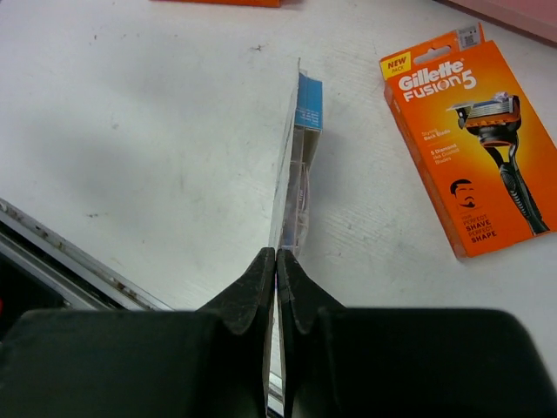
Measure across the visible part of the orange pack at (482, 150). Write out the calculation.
Physical span ≈ 19.5 cm
Endpoints: (433, 39), (522, 239)
Span in the image = √((522 − 433)² + (239 − 39)²) = 219 px
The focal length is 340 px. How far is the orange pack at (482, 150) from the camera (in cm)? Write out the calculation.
Depth = focal length × physical span ÷ span in the image = 340 × 19.5 ÷ 219 = 30.3 cm
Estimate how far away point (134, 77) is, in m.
0.406
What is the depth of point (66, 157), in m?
0.400
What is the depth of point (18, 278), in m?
0.372
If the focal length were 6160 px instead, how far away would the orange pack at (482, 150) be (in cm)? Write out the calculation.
Depth = focal length × physical span ÷ span in the image = 6160 × 19.5 ÷ 219 = 548.5 cm
